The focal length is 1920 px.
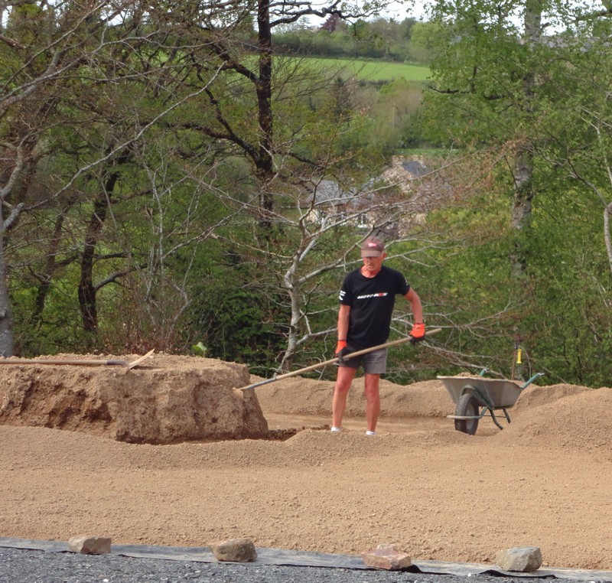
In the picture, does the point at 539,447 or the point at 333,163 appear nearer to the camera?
the point at 539,447

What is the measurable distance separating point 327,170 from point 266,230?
2769mm

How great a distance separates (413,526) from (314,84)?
2517 cm

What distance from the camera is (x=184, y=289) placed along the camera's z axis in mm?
28016

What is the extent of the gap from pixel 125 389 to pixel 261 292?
13.2 metres

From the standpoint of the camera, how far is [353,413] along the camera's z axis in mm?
22641

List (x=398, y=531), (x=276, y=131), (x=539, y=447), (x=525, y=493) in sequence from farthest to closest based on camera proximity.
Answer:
(x=276, y=131) > (x=539, y=447) > (x=525, y=493) > (x=398, y=531)

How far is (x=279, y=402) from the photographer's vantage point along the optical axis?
74.8ft

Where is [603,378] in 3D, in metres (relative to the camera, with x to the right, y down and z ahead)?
(4.28, 1.25, 27.64)

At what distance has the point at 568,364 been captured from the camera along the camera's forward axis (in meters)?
28.6

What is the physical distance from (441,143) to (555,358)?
8.40 meters

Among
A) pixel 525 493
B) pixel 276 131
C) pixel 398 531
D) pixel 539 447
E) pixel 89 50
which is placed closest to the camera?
pixel 398 531

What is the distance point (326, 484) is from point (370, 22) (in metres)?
24.1

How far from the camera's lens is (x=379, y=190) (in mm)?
28422

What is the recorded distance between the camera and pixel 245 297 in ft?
98.6

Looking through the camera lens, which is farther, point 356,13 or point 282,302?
point 356,13

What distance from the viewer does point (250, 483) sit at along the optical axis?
12.4 metres

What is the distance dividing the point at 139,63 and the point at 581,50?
25.6 feet

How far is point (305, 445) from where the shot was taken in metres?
14.6

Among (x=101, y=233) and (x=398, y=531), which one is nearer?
(x=398, y=531)

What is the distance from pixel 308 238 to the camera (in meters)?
25.6

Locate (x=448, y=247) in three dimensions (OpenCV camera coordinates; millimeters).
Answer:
(2014, -621, 27078)

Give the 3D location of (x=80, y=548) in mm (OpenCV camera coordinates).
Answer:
(-996, 1138, 8484)
